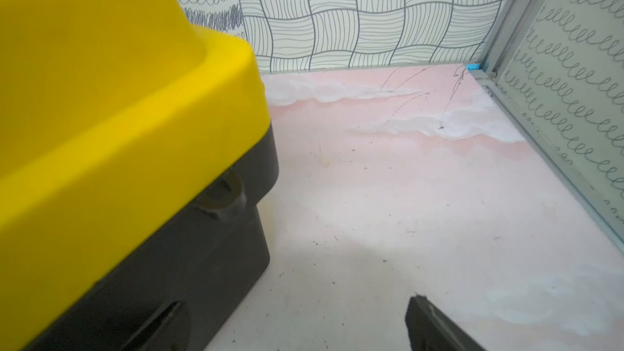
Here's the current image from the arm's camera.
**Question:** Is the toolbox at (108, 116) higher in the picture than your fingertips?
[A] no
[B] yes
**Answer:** [B]

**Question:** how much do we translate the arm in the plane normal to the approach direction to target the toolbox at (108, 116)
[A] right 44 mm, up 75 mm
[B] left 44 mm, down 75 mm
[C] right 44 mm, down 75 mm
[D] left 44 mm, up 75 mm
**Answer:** [D]

